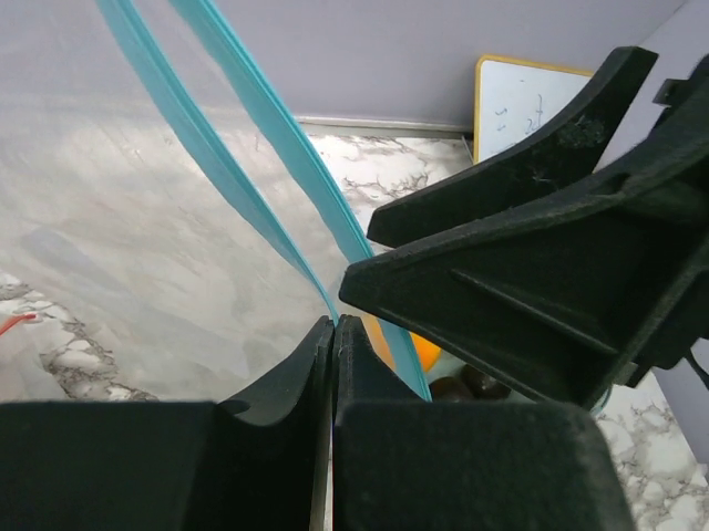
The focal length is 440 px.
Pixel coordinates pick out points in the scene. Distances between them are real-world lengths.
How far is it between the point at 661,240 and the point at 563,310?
0.099 ft

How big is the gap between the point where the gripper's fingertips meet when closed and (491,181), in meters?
0.09

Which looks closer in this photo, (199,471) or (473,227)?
(199,471)

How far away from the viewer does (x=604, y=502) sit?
2.9cm

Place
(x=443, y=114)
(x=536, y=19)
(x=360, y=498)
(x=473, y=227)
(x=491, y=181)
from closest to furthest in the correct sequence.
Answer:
(x=360, y=498)
(x=473, y=227)
(x=491, y=181)
(x=536, y=19)
(x=443, y=114)

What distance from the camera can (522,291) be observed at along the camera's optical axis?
0.12 metres

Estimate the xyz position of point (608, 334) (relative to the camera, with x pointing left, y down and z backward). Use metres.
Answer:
(-0.070, 0.018, -0.120)

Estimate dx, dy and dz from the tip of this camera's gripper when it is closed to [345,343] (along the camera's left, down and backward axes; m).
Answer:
(-0.004, 0.000, 0.035)

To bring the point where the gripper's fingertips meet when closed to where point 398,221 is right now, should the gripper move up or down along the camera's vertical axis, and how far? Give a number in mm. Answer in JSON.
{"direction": "up", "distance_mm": 40}

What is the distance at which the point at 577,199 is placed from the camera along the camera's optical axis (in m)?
0.11

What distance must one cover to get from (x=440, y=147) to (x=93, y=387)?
0.60 meters

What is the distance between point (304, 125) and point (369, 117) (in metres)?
0.12

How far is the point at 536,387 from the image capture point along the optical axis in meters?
0.13

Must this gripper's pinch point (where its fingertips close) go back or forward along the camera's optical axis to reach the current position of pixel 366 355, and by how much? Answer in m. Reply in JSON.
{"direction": "back", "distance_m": 0.045}

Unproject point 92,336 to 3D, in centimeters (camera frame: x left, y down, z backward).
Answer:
(25.9, 6.4, -41.9)

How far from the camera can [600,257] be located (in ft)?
0.38

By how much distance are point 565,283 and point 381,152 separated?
1.922 ft

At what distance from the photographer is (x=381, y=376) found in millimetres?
91

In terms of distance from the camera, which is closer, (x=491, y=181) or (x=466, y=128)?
(x=491, y=181)

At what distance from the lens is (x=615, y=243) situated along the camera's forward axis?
0.11m

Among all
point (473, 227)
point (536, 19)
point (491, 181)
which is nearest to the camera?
point (473, 227)

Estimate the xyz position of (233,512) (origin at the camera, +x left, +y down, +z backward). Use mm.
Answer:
(11, 22, -39)

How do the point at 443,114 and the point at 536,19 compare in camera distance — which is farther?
the point at 443,114

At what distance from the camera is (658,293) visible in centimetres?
10.8

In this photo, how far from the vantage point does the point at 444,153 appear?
2.403ft

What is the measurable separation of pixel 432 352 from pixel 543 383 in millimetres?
373
